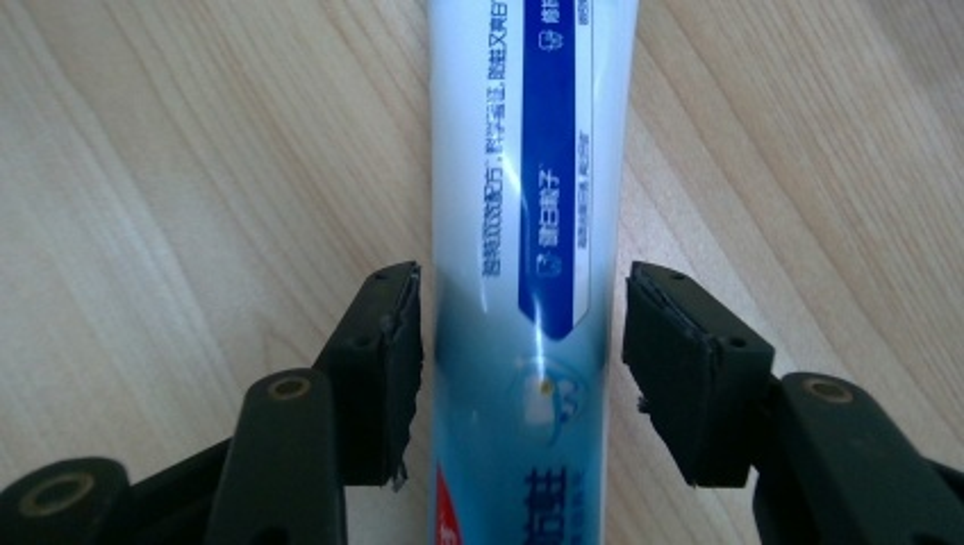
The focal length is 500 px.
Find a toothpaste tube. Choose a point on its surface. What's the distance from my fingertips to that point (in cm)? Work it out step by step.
Where the fingertips would meet: pixel (520, 300), depth ≈ 11.2 cm
Toothpaste tube: pixel (530, 55), depth ≈ 9.9 cm
Forward = object depth - fingertip depth = 9.9 - 11.2 = -1.3 cm
Right of the fingertips ≈ 0.1 cm
Down from the fingertips ≈ -5.0 cm
Distance = √(forward² + right² + down²) = √((-1.3)² + 0.1² + (-5.0)²) = 5.2 cm
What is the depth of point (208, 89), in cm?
13.0
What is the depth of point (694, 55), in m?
0.127
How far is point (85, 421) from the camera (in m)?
0.129
